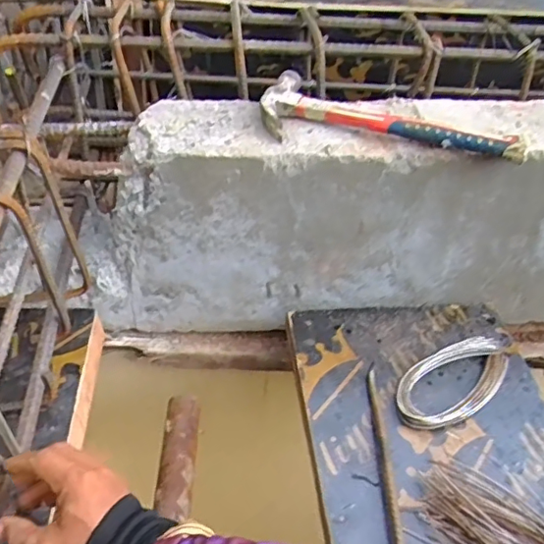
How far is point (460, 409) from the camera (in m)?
0.696
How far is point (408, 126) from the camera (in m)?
0.686
